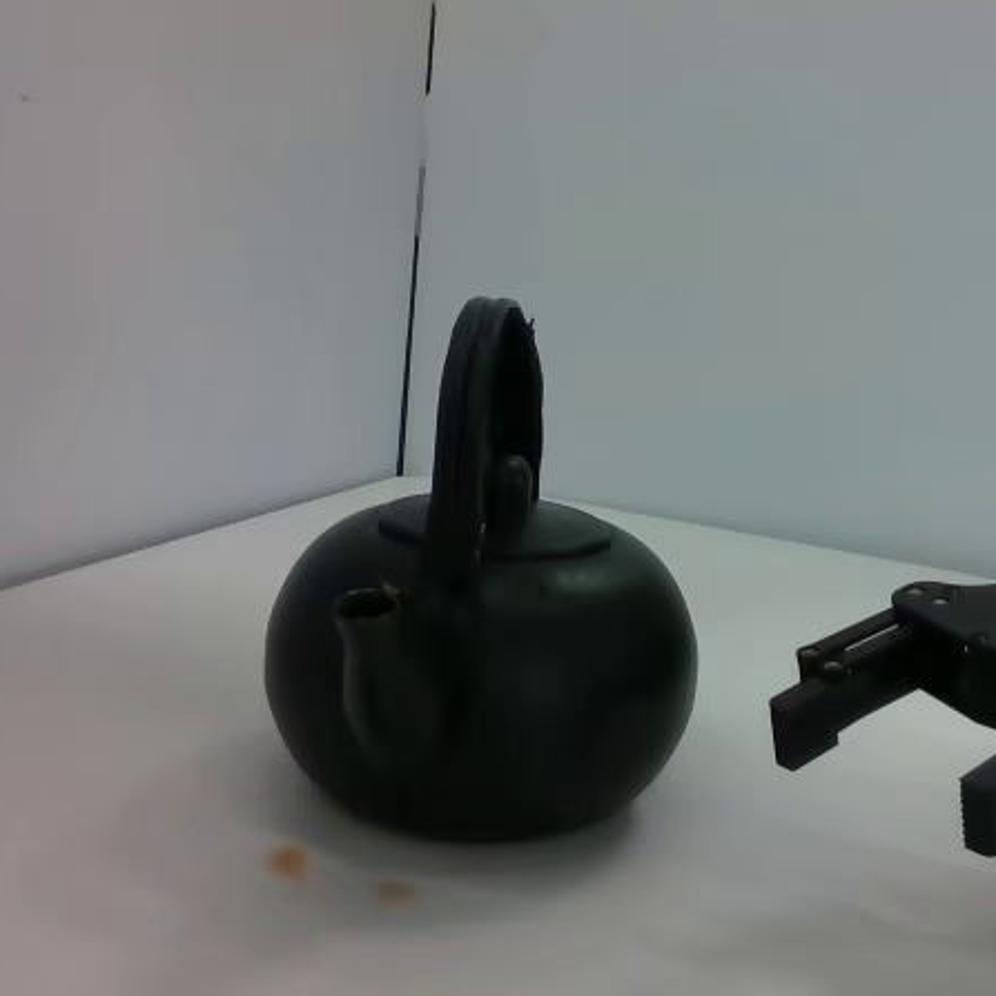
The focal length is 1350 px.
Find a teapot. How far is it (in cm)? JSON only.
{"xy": [482, 656], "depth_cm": 37.0}
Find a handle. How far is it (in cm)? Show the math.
Position in the image: (493, 388)
Edge pixels: (475, 566), (504, 300)
Apparent span = √((504 - 475)² + (566 - 300)²) = 268 px
Real span ≈ 7.9 cm
Distance = focal length · real span / apparent span = 1350 · 7.9 / 268 = 39.8 cm
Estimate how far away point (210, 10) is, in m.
0.666
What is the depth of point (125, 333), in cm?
65.3
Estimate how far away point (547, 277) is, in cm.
86.1
